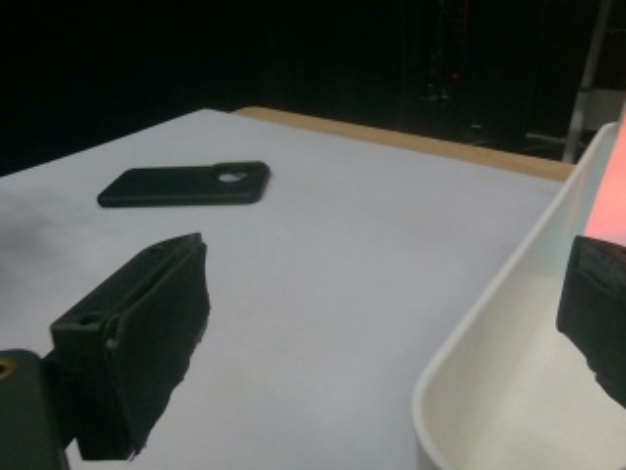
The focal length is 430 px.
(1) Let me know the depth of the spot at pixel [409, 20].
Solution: Its depth is about 1388 mm.
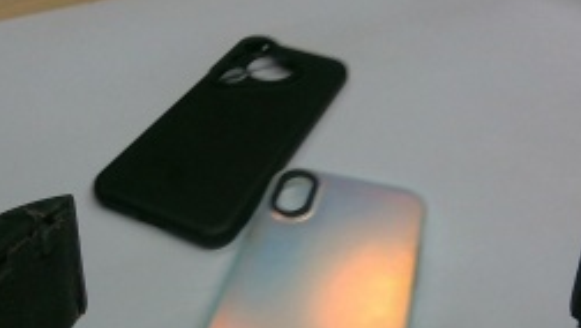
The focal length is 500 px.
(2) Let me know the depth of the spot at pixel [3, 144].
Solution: Its depth is about 270 mm.
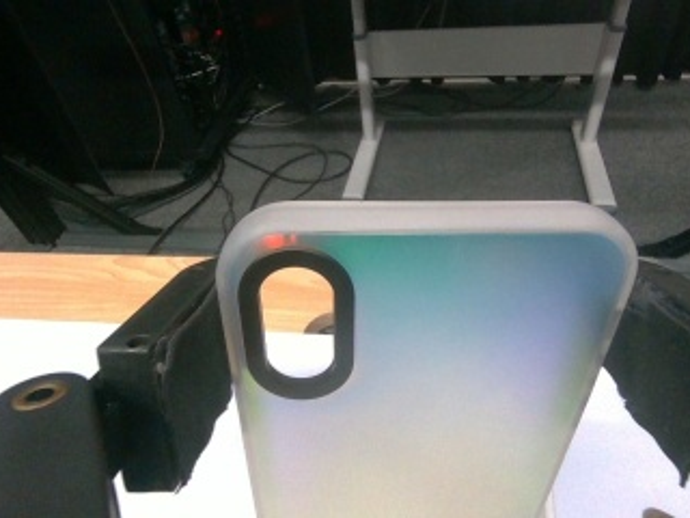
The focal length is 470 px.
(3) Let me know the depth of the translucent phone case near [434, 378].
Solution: Its depth is about 82 mm.
